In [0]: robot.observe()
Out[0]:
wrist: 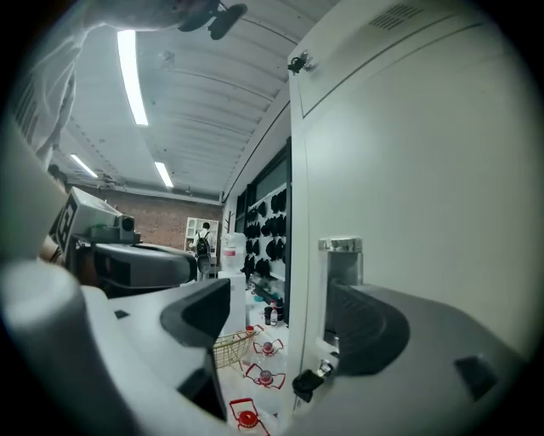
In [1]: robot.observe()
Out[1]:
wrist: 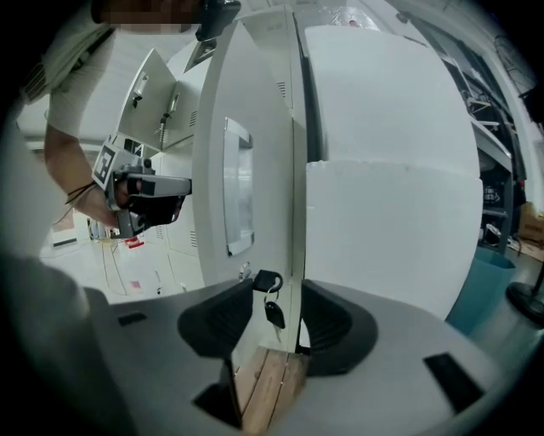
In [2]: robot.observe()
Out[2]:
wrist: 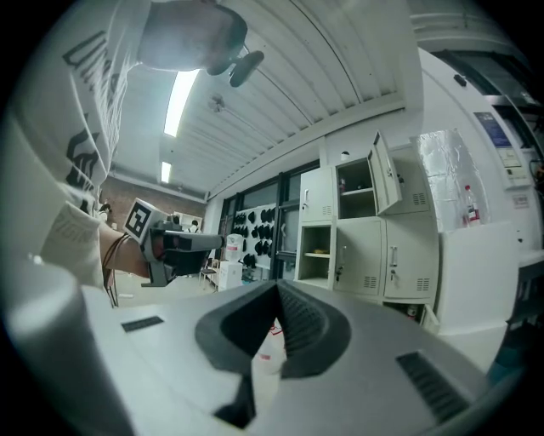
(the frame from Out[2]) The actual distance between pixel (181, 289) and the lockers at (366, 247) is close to 12.2 ft.
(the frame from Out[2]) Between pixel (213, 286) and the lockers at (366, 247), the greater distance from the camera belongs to pixel (213, 286).
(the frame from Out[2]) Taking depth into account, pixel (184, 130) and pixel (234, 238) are 6.9 ft apart.
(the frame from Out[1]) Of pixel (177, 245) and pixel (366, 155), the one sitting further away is pixel (177, 245).
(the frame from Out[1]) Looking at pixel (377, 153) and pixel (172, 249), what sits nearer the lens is pixel (377, 153).
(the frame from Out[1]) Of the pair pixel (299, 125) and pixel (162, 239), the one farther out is pixel (162, 239).
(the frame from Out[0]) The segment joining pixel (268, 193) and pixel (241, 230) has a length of 4.3 ft.
